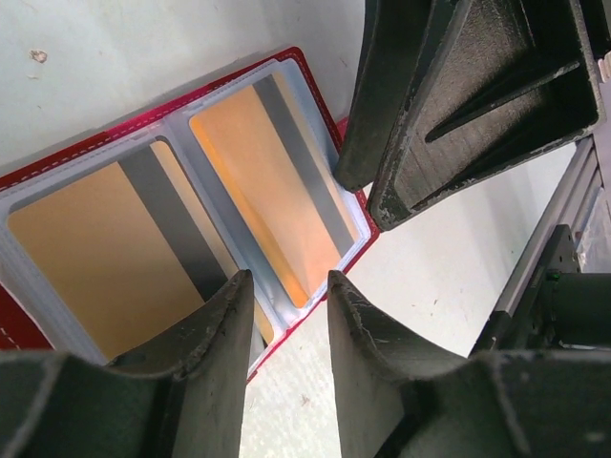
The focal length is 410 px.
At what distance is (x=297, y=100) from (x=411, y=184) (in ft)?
0.21

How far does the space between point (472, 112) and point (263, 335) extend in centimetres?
10.8

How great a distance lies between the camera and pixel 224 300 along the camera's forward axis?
11.0 centimetres

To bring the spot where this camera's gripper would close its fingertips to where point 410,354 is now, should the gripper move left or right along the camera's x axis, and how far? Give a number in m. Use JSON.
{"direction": "right", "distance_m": 0.025}

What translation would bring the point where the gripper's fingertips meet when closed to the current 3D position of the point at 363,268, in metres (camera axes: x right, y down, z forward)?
(0.036, 0.002, 0.064)

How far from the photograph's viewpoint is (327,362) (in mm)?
192

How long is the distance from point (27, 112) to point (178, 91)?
51 mm

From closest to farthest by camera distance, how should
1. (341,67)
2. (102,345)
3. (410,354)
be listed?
(410,354)
(102,345)
(341,67)

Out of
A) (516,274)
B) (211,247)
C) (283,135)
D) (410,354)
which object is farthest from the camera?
(516,274)

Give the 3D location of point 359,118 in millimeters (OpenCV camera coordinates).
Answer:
(24, -48, 181)

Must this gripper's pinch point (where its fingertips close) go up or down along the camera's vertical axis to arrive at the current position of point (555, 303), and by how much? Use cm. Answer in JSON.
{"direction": "down", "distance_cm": 4.5}

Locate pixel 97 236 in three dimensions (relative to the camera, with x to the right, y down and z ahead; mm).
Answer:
(-59, 2, 115)

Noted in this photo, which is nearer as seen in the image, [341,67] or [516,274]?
[341,67]

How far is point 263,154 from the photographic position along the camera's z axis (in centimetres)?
16.3

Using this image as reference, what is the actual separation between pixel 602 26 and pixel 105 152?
159 millimetres

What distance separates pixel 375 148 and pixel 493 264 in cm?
18.8

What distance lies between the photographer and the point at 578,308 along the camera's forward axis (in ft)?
1.11

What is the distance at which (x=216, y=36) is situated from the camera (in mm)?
164

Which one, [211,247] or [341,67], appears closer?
[211,247]

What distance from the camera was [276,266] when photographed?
0.16 m

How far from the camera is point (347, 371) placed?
0.09 metres

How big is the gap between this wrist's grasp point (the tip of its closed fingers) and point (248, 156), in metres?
0.05

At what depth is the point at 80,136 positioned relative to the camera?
12.5 centimetres

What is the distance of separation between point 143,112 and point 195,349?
96 millimetres

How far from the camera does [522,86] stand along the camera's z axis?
130 millimetres

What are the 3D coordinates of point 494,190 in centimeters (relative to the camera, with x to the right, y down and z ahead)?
(15.3, -3.1, 33.7)

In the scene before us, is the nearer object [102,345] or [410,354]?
[410,354]
